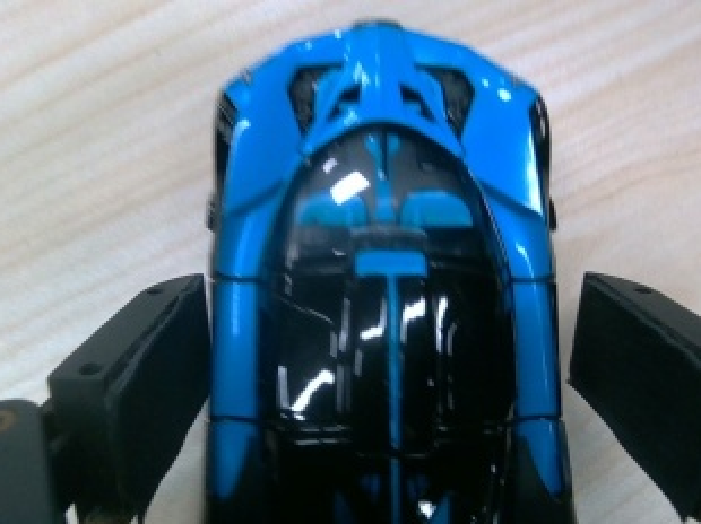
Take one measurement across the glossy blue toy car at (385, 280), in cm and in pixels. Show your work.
Actual size ≈ 5.3 cm
Edge pixels: (215, 280), (552, 280)
Apparent size = 552 − 215 = 337 px
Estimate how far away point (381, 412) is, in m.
0.070
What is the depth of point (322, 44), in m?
0.086
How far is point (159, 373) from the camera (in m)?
0.072
